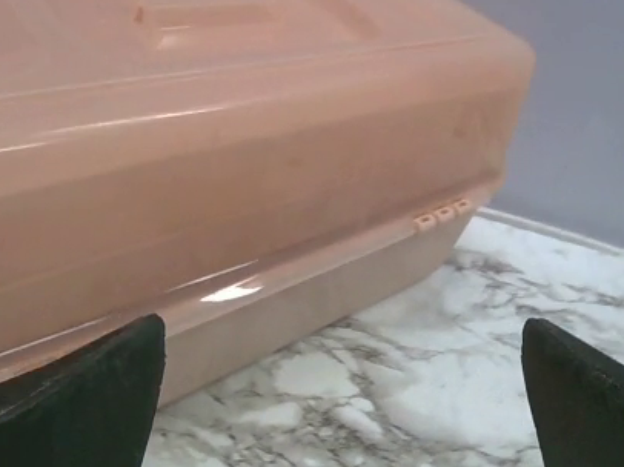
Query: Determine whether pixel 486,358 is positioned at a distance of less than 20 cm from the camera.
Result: no
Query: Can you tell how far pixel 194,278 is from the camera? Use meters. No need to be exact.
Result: 0.30 m
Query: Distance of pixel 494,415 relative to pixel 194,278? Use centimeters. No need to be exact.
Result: 25 cm
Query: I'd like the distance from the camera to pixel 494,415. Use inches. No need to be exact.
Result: 17 in
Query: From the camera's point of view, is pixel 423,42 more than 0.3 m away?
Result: yes
